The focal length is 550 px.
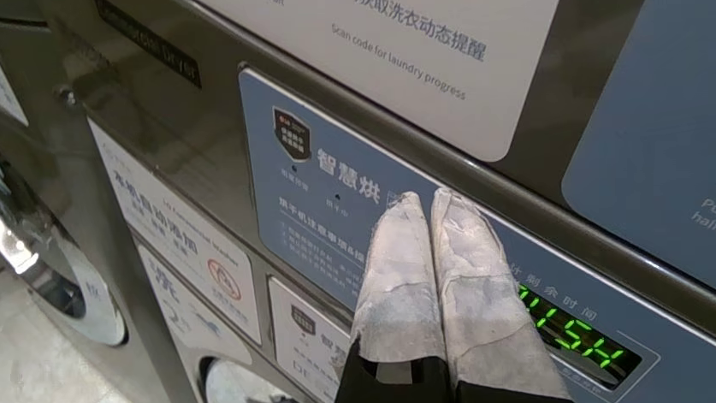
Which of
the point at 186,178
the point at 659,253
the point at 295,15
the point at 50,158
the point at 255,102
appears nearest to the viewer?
the point at 659,253

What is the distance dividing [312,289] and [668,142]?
191 millimetres

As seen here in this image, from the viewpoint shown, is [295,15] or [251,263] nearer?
[295,15]

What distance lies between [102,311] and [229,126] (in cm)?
66.0

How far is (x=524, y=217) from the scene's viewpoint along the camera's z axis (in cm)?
15.6

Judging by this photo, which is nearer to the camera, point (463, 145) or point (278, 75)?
point (463, 145)

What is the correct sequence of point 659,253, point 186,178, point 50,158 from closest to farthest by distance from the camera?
point 659,253, point 186,178, point 50,158

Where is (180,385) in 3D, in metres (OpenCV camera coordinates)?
(-0.278, 0.291, 0.878)

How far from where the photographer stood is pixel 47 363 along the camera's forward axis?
1.271m

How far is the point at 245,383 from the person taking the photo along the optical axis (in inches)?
19.83

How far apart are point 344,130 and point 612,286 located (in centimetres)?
9.5

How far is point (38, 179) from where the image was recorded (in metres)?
0.593

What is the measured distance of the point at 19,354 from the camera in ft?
4.217

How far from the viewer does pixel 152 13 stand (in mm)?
227

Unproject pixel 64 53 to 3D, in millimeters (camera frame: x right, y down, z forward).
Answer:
(-168, -85, 331)

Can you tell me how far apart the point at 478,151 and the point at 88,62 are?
0.244 metres

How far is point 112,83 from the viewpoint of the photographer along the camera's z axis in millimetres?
303

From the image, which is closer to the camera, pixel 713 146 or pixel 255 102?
pixel 713 146

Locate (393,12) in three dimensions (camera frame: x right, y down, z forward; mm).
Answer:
(10, -48, 145)

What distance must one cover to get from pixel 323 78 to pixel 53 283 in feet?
3.033

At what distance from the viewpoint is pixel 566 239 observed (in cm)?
15.0

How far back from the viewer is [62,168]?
53.7 centimetres

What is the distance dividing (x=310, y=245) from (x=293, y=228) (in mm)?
10
